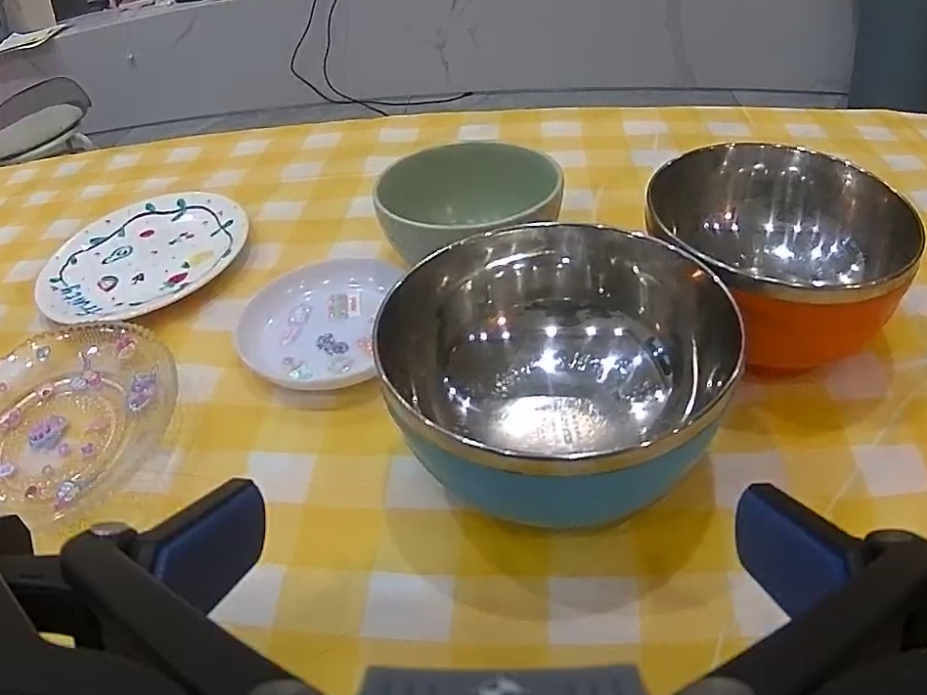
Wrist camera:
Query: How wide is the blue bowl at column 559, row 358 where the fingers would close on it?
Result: approx. 11.5 centimetres
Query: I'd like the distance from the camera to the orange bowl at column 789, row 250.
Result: approx. 32.9 centimetres
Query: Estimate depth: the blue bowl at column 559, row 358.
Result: approx. 28.2 centimetres
